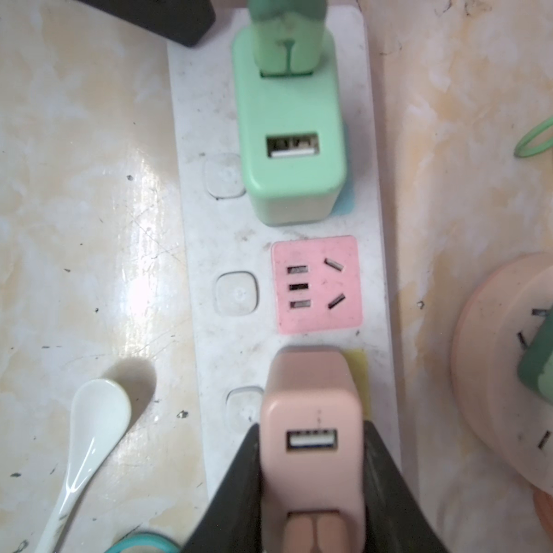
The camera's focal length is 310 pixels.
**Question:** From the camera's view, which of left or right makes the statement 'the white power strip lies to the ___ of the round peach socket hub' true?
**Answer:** left

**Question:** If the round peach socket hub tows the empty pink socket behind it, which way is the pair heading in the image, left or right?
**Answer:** right

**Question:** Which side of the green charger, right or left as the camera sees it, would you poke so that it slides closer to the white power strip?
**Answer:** right

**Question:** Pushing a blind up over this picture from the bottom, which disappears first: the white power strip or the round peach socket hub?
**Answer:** the round peach socket hub

